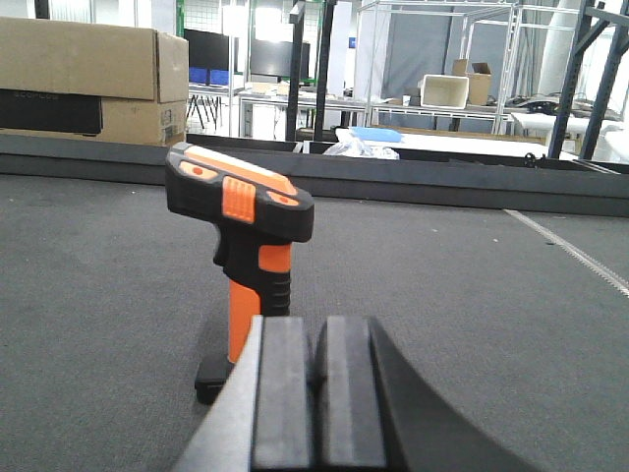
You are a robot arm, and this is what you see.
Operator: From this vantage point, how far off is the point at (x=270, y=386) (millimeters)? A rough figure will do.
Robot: ~90 millimeters.
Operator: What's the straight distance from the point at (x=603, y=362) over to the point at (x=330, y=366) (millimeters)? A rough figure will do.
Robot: ~451 millimeters.
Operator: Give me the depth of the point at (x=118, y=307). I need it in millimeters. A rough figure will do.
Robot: ~487 millimeters.
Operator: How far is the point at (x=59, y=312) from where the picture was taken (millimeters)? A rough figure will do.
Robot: ~470 millimeters.
